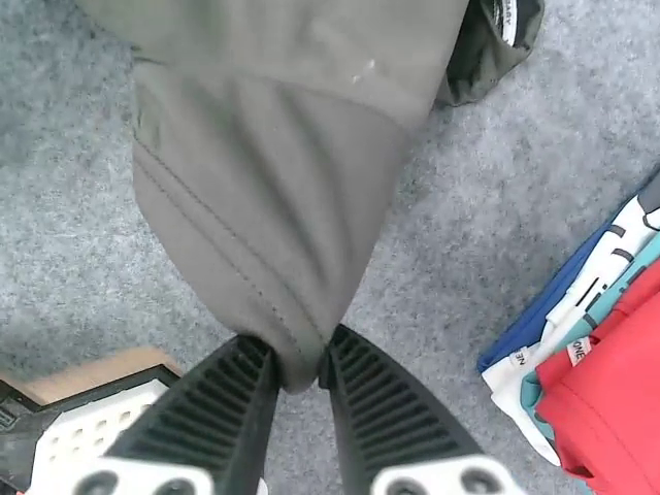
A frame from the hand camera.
Q1. Which has the larger depth value, the spot at (373, 449) or the spot at (628, 107)?
a. the spot at (373, 449) b. the spot at (628, 107)
A1. b

Q2. Please report the distance between the lens and the spot at (54, 277).
a. 40.4cm b. 11.7cm c. 6.3cm d. 21.7cm
A2. d

Q3. How far does the spot at (542, 149) lie from the point of view of this shot?
a. 7.1cm b. 25.0cm c. 3.8cm d. 13.4cm
A3. b

Q4. Report the depth value at the spot at (266, 335).
a. 43.5cm b. 23.4cm c. 6.8cm d. 12.6cm
A4. d

Q5. How far away does the spot at (410, 321) sit from the point where this was shot?
a. 35.3cm b. 25.1cm
A5. b

Q6. Please tell me the depth of the spot at (70, 260) as seen from the camera.
a. 21.7cm b. 44.9cm
A6. a

